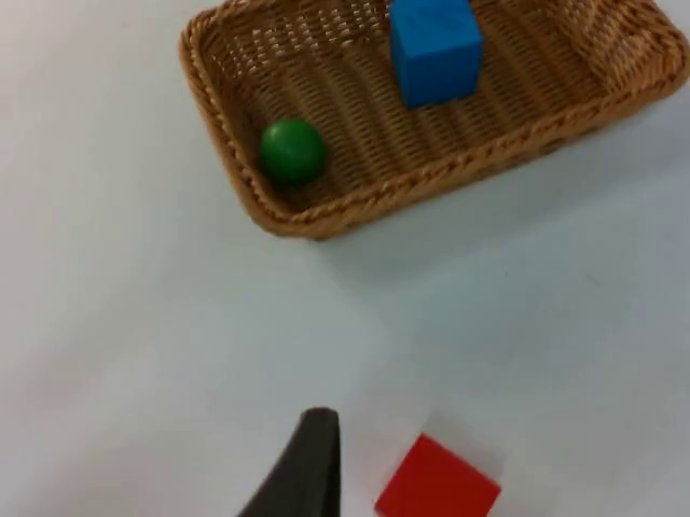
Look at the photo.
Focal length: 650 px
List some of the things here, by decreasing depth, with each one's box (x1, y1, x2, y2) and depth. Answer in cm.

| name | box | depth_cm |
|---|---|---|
| brown wicker basket | [180, 0, 690, 239] | 48.4 |
| blue block | [389, 0, 483, 109] | 42.5 |
| green ball | [261, 118, 326, 185] | 42.0 |
| red cube | [375, 434, 500, 517] | 33.7 |

